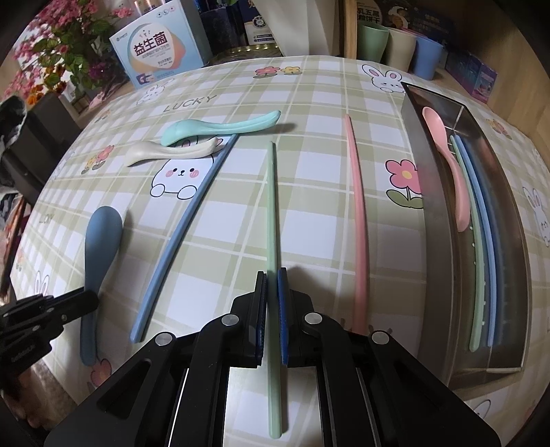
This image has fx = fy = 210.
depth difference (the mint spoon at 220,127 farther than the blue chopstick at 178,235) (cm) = 4
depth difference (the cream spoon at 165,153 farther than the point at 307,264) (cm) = 7
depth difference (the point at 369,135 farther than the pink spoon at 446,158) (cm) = 4
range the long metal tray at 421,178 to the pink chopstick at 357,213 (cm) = 7
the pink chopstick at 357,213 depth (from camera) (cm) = 14
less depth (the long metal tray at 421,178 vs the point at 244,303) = point at 244,303
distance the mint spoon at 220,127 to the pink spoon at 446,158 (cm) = 22
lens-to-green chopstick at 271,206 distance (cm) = 16
